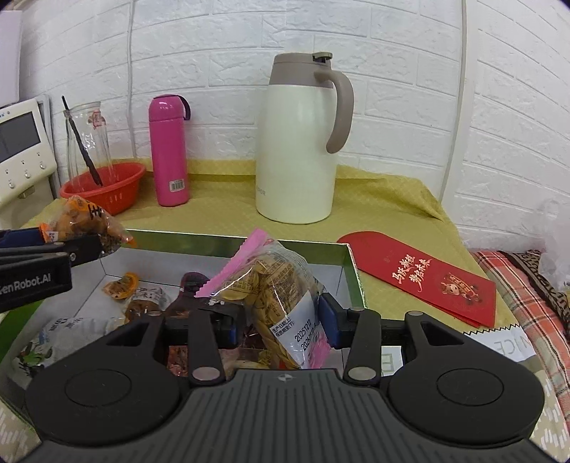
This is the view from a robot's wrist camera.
Which lies at a shorter distance from the camera: the pink flask located at (167,149) or the open box located at (351,271)?
open box
What distance separates the yellow-green cloth located at (384,199) from the camera? Give it in cm. Just the number.
48.5
I need to know which of the spot at (67,231) and the red envelope located at (424,278) is farther from the camera.
red envelope located at (424,278)
